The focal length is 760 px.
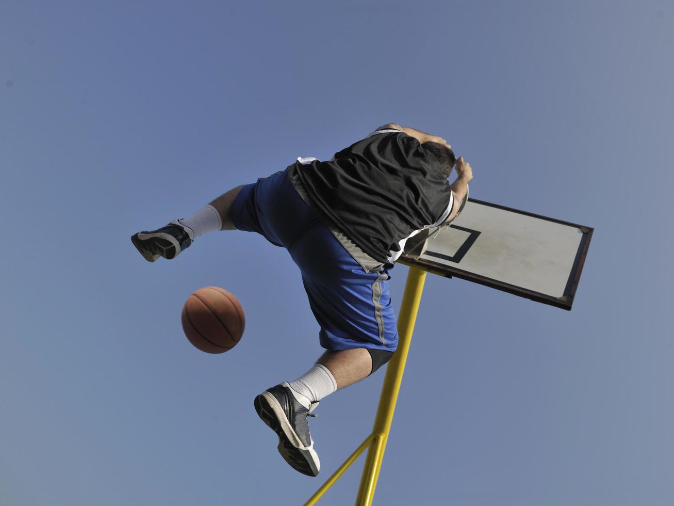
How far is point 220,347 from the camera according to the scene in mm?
4614

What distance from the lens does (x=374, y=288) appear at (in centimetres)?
368

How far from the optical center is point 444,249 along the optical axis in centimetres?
508

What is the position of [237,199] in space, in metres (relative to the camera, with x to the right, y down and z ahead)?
(-0.55, -0.29, 4.19)

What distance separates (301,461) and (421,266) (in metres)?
1.81

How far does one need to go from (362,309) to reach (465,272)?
4.16ft

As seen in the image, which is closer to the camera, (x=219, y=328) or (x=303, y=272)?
(x=303, y=272)

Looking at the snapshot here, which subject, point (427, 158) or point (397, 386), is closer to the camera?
point (427, 158)

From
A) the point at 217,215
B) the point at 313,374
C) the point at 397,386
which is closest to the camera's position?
the point at 313,374

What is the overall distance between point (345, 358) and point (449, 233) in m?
2.01

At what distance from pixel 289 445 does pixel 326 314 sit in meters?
0.70

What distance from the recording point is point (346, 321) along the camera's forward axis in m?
3.65

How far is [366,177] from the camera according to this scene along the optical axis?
11.8 feet

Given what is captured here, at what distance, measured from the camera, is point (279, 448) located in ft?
11.0

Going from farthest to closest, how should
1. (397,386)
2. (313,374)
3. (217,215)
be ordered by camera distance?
(397,386) → (217,215) → (313,374)

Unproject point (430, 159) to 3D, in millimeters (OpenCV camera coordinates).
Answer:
(474, -473, 3837)

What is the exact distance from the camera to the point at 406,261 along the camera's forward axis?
4.84m

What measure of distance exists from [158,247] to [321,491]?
2157 mm

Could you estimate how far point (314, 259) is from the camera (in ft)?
11.8

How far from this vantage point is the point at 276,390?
3.33m

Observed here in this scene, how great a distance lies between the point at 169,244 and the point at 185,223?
0.18 metres

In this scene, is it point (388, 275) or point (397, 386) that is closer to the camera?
point (388, 275)

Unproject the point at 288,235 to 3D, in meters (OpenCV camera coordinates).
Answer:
(-0.24, -0.08, 3.70)
